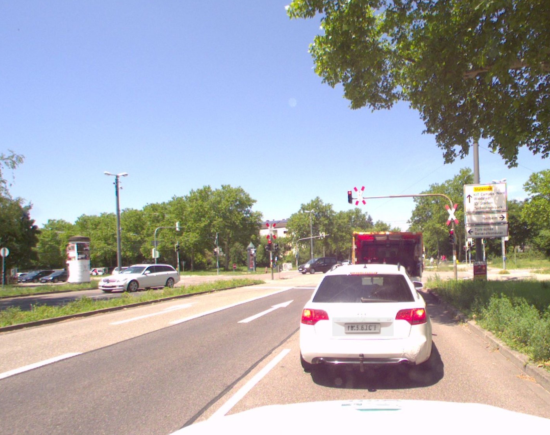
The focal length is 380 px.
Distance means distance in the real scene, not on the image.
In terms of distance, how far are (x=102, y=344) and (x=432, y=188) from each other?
219 feet

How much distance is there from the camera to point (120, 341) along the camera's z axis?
311 inches

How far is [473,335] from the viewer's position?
6.37m

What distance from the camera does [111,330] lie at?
961cm

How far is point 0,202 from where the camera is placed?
37065 mm

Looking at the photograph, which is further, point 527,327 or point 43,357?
point 43,357

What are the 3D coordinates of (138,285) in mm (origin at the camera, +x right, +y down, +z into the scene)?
(-6935, 3688, 22357)

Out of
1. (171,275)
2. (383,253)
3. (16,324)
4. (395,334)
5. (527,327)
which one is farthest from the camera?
(171,275)

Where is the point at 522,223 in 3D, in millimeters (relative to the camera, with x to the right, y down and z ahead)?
(38512, 526, 52317)

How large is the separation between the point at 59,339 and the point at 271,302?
6.44m

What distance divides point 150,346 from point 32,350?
6.61 ft

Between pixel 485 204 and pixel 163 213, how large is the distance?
7335 cm

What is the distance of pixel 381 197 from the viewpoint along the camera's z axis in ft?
80.7

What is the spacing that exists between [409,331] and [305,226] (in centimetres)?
7061

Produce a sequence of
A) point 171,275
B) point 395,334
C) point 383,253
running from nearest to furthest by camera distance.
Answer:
1. point 395,334
2. point 383,253
3. point 171,275

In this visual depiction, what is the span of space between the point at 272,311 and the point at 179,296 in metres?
6.98

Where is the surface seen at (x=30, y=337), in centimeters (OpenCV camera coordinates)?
(-500, 258, 935)

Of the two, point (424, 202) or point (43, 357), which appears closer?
point (43, 357)

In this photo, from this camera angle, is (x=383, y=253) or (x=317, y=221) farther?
(x=317, y=221)

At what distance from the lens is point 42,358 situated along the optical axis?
7.01 metres

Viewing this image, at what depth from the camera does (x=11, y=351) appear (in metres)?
7.80

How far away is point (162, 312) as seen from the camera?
12.4 metres

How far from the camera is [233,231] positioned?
70.8 meters
